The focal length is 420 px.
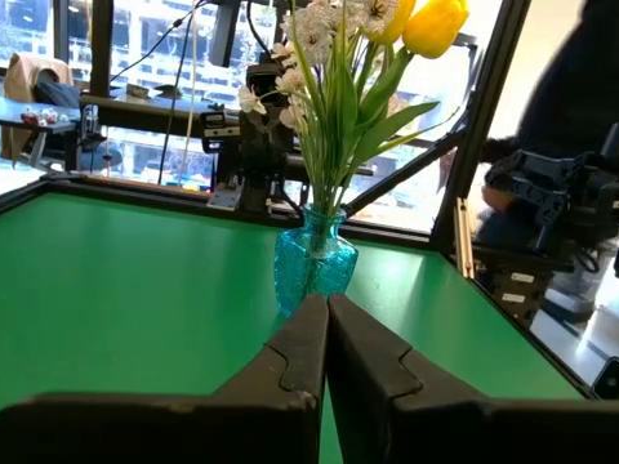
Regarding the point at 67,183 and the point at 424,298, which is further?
the point at 67,183

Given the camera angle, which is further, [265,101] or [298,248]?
[265,101]

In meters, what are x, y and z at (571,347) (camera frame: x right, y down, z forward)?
(1.563, 0.690, 2.546)

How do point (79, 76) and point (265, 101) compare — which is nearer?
point (265, 101)

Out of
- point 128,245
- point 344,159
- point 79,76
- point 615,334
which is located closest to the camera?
point 344,159

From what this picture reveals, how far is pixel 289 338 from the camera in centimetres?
7.6

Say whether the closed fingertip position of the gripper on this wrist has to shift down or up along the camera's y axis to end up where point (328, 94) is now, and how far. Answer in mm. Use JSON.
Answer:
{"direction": "up", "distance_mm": 135}

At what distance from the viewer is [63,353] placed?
344mm

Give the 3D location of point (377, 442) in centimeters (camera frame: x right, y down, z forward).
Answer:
(1.0, 3.2, 6.4)

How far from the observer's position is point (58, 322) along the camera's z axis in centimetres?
38.2

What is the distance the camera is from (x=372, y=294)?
1.937 feet

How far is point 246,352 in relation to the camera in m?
0.40

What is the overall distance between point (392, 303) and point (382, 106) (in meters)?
0.30

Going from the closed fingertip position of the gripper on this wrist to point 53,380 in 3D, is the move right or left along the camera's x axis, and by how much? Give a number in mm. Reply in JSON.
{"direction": "left", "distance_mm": 205}

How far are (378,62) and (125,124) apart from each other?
0.93 metres

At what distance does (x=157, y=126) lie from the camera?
109.2 centimetres

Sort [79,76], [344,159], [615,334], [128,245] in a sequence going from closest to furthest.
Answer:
[344,159] < [128,245] < [615,334] < [79,76]

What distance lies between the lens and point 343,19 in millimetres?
297

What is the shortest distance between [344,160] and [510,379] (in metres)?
0.29

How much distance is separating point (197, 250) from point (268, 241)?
132mm

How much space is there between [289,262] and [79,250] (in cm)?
29.0

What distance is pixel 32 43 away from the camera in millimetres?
3230

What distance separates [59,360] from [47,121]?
212.4cm

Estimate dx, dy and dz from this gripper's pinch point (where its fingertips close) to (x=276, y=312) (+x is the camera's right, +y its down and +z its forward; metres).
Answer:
(-0.043, 0.073, 0.374)

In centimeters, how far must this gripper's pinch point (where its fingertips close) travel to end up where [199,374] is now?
28.5

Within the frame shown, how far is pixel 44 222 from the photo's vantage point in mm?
590

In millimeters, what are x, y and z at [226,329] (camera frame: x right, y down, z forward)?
(-87, 102, 431)
